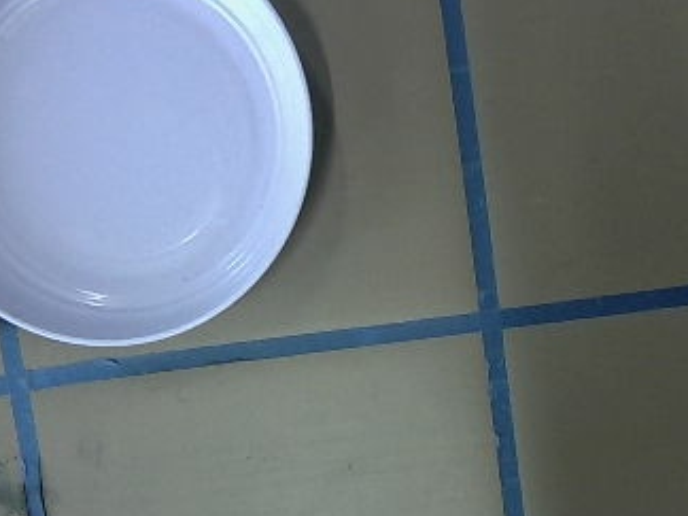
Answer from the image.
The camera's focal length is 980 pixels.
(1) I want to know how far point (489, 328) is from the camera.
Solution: 47.6 cm
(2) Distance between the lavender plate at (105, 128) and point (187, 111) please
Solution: 4.2 cm
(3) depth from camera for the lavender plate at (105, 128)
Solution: 49.6 cm
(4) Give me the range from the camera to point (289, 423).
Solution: 49.2 cm
